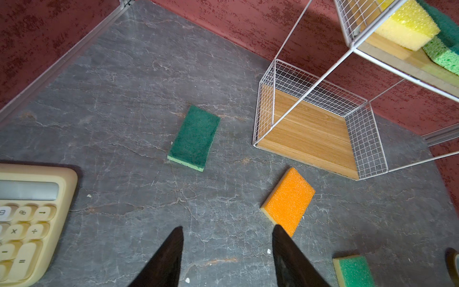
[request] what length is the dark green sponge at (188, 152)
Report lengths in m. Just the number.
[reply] 0.115
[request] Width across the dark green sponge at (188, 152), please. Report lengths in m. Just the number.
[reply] 0.065
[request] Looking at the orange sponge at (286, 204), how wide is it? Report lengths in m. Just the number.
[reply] 0.074
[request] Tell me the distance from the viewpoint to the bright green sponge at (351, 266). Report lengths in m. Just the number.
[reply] 0.306
